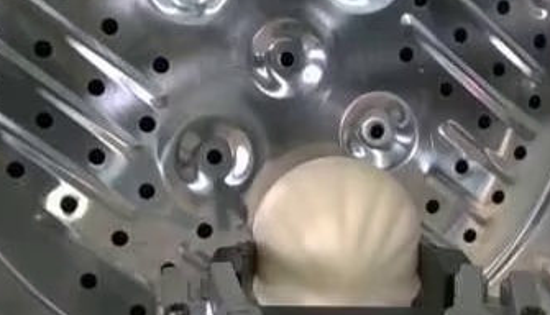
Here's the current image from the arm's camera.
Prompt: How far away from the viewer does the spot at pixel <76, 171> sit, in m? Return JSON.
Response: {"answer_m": 0.223}

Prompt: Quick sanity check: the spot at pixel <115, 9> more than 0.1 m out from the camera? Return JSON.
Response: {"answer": true}

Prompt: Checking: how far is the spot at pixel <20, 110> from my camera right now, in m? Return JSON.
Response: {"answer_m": 0.217}

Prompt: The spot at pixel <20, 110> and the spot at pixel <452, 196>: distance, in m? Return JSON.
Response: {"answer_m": 0.185}

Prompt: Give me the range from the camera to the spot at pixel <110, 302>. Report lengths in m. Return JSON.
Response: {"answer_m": 0.239}

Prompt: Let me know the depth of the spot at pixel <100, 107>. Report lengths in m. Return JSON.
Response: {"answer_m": 0.222}

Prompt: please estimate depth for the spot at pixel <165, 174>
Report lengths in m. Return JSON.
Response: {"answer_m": 0.228}

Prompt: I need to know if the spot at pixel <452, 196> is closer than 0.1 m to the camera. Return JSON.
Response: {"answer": false}

